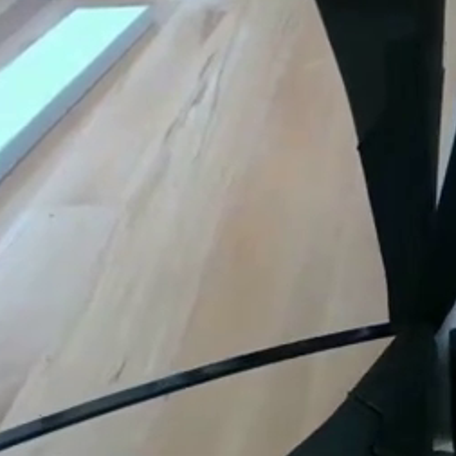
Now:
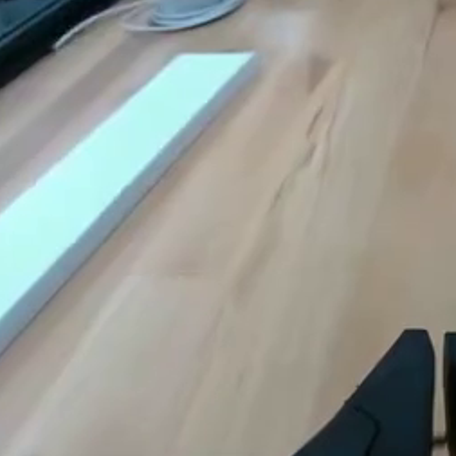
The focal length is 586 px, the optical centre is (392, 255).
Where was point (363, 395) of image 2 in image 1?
on the gripper
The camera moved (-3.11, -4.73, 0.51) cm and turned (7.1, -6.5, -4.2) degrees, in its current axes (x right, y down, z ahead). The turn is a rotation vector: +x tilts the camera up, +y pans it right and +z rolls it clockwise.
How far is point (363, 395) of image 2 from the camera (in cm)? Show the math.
Same point in image 1: it moves with the camera, so can't triangulate
Estimated depth ≈ 7.6 cm
